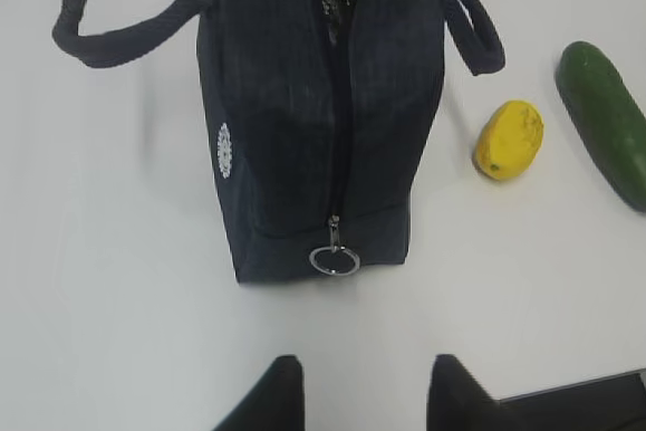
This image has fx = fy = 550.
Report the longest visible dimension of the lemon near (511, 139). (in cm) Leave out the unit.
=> 7.0
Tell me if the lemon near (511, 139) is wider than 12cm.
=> no
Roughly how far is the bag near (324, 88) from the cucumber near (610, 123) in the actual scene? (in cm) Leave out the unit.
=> 32.3
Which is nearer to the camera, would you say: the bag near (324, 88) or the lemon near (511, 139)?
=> bag
